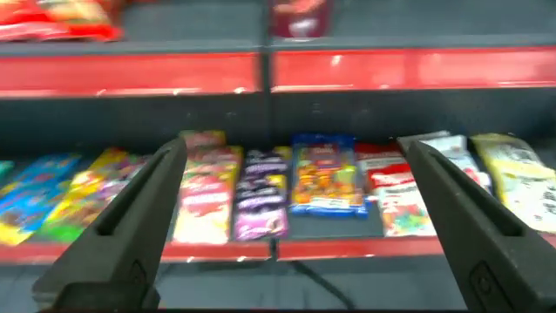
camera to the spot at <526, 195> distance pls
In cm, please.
Roughly 64.7 centimeters.

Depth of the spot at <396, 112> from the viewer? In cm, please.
The spot at <396, 112> sits about 73.8 centimeters away.

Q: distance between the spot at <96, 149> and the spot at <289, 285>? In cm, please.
The distance is about 69.8 centimeters.

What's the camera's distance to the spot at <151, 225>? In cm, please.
Maybe 8.8 centimeters.

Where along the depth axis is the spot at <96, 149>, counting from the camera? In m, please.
Maybe 0.806 meters.

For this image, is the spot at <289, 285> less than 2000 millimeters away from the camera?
Yep.

